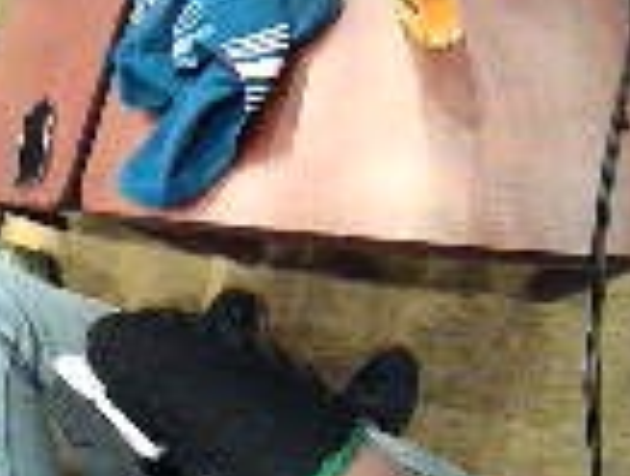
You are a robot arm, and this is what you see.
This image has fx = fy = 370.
**Now find how far the spot at pixel <108, 194> is from the spot at pixel <40, 45>. In metres, please. No need to be exact.**
0.45

**The spot at pixel <108, 194> is further than the spot at pixel <444, 79> by how much (metres)? No need to be exact.**
0.08

**Say how far the spot at pixel <175, 2> is from the spot at pixel <348, 50>. In metres, please. No need to be exact.**
0.19

**What's the depth to the spot at pixel <175, 2> (metres)? No need to be exact.**
0.34

**How far away does the spot at pixel <40, 45> sit from the point where this was shot (metres)? No need to be exact.**
0.52

**how far away is the spot at pixel <348, 50> from the camera in this shot
In metres, please. No need to be exact.**
0.33

**Range to the spot at pixel <214, 170> (metres)? No need to be exact.**
0.33

**In this picture, how far from the camera is the spot at pixel <348, 98> (metres)? No need to be exact.**
0.32

